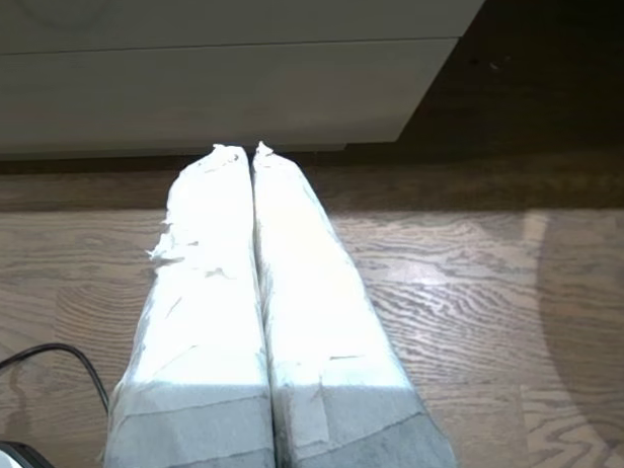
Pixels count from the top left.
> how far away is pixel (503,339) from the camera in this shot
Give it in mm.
924 millimeters.
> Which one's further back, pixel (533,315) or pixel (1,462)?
Pixel (533,315).
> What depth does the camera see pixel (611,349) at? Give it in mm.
941 millimeters.
